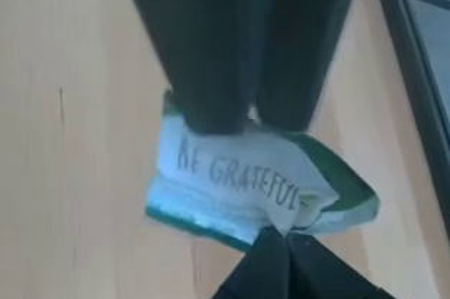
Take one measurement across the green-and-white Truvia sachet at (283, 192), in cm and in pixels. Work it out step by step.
Physical size: about 5.2 cm
Endpoints: (156, 166), (376, 211)
Size in the image = sqrt((376 - 156)^2 + (211 - 166)^2) = 225 px
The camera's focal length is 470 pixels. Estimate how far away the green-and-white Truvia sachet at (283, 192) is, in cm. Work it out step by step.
Distance from the camera = focal length * physical size / size in the image = 470 * 5.2 / 225 = 10.9 cm
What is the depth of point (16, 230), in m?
0.241
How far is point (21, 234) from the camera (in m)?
0.241
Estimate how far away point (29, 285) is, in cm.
23.4
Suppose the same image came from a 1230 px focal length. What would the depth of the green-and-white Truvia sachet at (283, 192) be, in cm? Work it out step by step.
Distance from the camera = focal length * physical size / size in the image = 1230 * 5.2 / 225 = 28.4 cm
